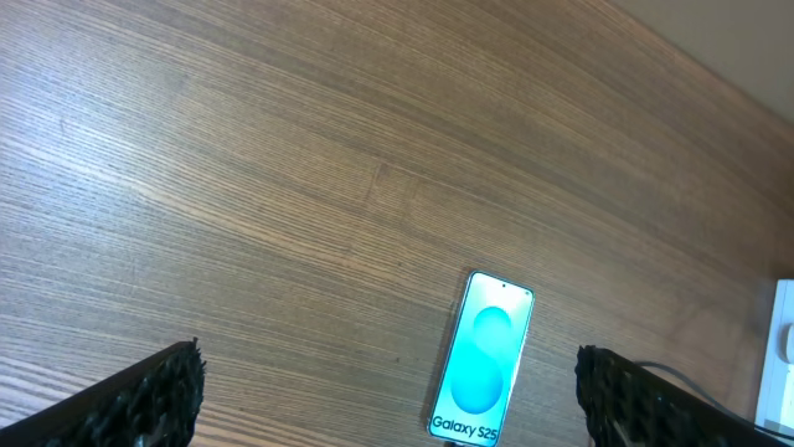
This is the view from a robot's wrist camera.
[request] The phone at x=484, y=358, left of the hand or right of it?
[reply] From what I can see, right.
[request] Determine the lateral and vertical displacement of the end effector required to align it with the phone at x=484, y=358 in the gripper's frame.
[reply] You'd move 7.7 centimeters to the right and 19.2 centimeters down.
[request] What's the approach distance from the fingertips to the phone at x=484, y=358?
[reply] Around 19.8 centimeters to go.
